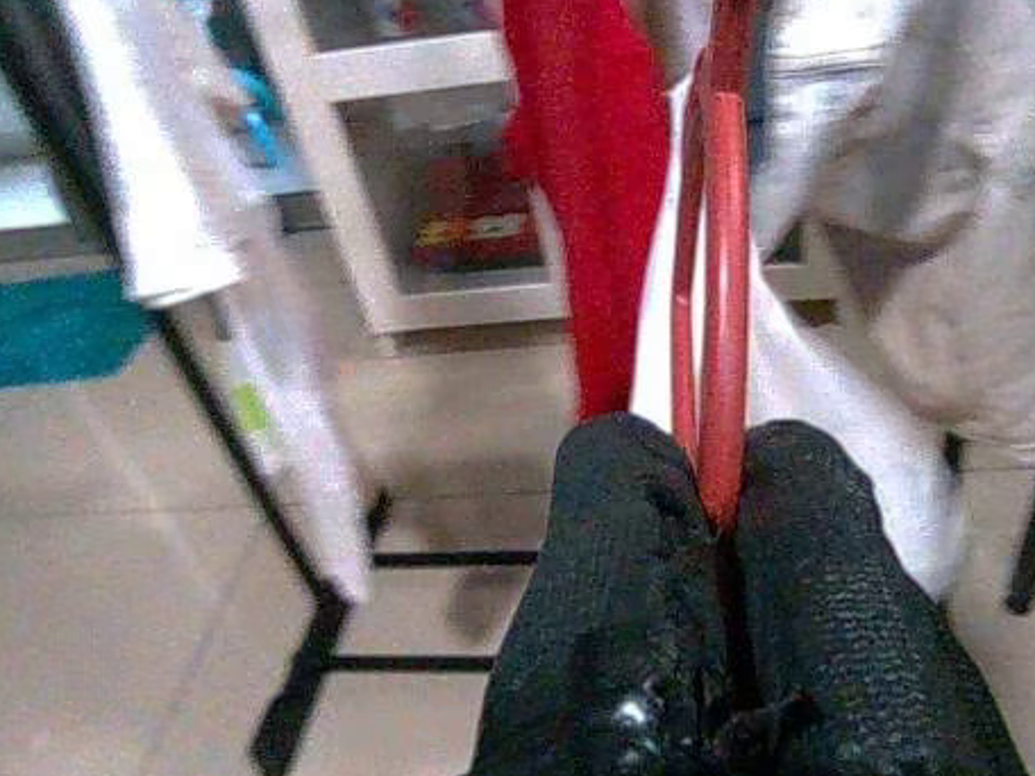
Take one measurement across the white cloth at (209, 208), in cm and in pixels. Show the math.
Physical size ≈ 8.0 cm
Opposite edges: (121, 238), (259, 192)
Size in the image = √((259 − 121)² + (238 − 192)²) = 145 px
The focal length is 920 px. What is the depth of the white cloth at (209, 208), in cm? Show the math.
Depth = focal length × physical size ÷ size in the image = 920 × 8.0 ÷ 145 = 50.8 cm
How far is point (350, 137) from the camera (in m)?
1.159
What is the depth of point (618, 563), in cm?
6.7
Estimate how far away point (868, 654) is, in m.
0.061
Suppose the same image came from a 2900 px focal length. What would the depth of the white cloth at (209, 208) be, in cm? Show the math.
Depth = focal length × physical size ÷ size in the image = 2900 × 8.0 ÷ 145 = 160.0 cm
